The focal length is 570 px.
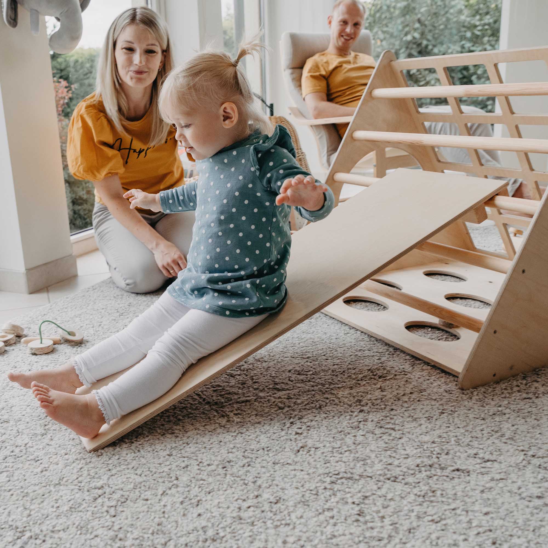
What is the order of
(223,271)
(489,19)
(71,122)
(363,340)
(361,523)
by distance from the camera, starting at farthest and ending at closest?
(489,19) > (71,122) > (363,340) > (223,271) > (361,523)

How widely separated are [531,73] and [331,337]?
326 cm

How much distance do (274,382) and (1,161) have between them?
49.2 inches

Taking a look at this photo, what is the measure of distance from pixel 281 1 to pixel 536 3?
1.71 metres

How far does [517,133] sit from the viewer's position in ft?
5.09

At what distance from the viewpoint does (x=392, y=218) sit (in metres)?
1.44

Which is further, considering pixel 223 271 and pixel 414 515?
pixel 223 271

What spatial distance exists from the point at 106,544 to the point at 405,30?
13.6 feet

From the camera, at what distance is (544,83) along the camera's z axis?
1.23 m

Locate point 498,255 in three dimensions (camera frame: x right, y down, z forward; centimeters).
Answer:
(69, -6, 175)

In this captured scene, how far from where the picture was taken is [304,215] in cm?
112

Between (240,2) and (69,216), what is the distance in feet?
6.00

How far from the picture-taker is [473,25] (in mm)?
4172

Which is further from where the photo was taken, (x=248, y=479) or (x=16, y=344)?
(x=16, y=344)

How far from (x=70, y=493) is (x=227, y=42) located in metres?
2.95

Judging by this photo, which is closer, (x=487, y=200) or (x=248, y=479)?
(x=248, y=479)

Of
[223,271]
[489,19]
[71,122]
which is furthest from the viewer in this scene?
[489,19]

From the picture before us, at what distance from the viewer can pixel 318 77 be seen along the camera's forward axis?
266 centimetres

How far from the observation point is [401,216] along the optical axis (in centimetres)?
143

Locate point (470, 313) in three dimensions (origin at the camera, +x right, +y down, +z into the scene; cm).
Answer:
(54, 11, 157)

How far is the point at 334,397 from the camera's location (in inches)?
46.9

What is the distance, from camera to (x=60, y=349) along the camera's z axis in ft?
4.86

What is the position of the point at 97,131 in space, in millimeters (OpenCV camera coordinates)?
(-560, -450, 1796)
